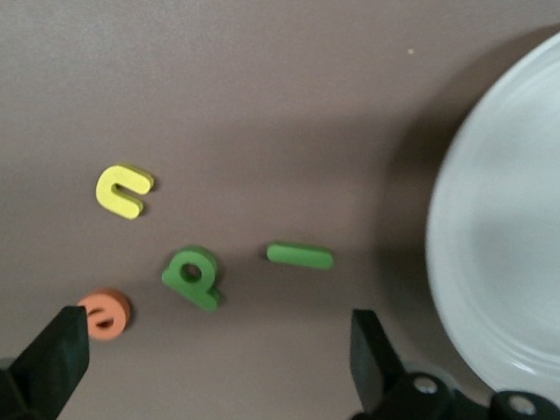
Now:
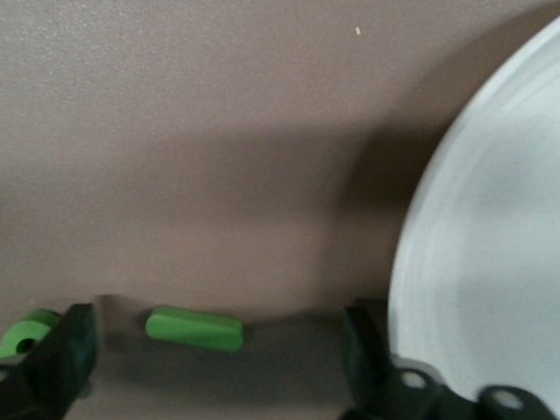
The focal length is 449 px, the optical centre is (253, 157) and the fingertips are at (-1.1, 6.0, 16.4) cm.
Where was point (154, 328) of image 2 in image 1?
[272, 254]
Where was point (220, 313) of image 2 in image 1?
[315, 244]
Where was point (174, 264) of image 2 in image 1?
[283, 211]
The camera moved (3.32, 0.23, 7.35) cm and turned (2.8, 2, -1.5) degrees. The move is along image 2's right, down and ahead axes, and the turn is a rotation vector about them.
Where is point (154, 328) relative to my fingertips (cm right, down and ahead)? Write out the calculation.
In image 1: (272, 254)
Lens distortion: small
Corrected for the turn = (272, 254) rotated by (-2.8, -2, 1.5) degrees = (254, 277)
Disparity in x = 254 - 154 = 100 px
Pixels from centre = 254 - 253 = 1 px
Depth = (focal length * move right - pixels from centre * move ahead) / disparity = (449 * 3.32 - 1 * 7.35) / 100 = (1490.68 - 7.35) / 100 = 1483.33 / 100 = 14.8 cm
Right of the camera = (x - centre x) * depth / focal length = (154 - 253) * 14.8 / 449 = -3.3 cm
Down from the camera = (y - centre y) * depth / focal length = (328 - 157) * 14.8 / 449 = 5.6 cm
From the fingertips = (right, down, depth) - fingertips = (-3.3, 5.6, 14.8) - (-1.1, 6.0, 16.4) = (-2.2, -0.4, -1.6) cm
Between the fingers? maybe
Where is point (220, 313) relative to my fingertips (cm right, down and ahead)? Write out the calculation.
In image 1: (315, 244)
Lens distortion: small
Corrected for the turn = (315, 244) rotated by (-2.8, -2, 1.5) degrees = (297, 268)
Disparity in x = 297 - 220 = 77 px
Pixels from centre = 297 - 253 = 44 px
Depth = (focal length * move right - pixels from centre * move ahead) / disparity = (449 * 3.32 - 44 * 7.35) / 77 = (1490.68 - 323.4) / 77 = 1167.28 / 77 = 15.2 cm
Right of the camera = (x - centre x) * depth / focal length = (220 - 253) * 15.2 / 449 = -1.1 cm
Down from the camera = (y - centre y) * depth / focal length = (313 - 157) * 15.2 / 449 = 5.3 cm
From the fingertips = (right, down, depth) - fingertips = (-1.1, 5.3, 15.2) - (-1.1, 6.0, 16.4) = (0.0, -0.7, -1.2) cm
Between the fingers? yes
